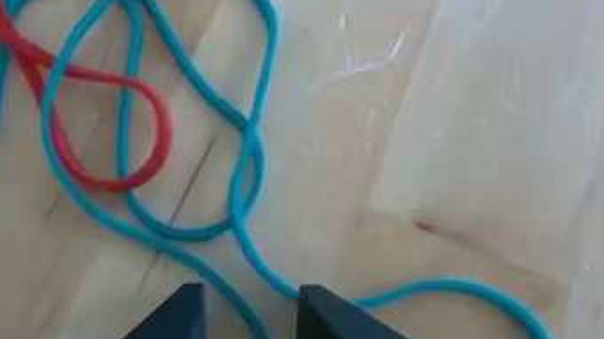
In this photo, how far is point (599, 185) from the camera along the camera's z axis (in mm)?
131

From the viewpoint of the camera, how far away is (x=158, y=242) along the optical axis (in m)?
0.111

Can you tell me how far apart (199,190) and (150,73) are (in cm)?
2.9

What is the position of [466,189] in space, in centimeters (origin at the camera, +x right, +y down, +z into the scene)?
(3.3, 0.4, 12.6)

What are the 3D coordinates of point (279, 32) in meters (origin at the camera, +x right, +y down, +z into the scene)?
(-0.005, -0.030, 0.133)

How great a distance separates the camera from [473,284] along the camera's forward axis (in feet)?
0.387

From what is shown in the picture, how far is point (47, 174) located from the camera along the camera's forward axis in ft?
0.369

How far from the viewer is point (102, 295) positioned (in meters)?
0.106

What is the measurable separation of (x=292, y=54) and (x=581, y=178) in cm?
6.6

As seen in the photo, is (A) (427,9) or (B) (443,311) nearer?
(B) (443,311)

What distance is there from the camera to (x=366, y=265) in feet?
0.383

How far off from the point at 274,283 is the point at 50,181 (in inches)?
1.96

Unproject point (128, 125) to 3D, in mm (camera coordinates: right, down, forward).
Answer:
(-36, -9, 119)

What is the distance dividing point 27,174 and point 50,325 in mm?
31

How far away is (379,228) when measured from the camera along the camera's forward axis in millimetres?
120

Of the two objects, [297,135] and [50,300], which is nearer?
[50,300]

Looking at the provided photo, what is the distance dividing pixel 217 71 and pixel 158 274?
46 mm

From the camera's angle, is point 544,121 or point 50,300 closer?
point 50,300

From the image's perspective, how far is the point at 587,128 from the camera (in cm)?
13.6

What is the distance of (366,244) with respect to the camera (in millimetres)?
118

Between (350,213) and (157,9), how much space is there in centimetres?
6.2
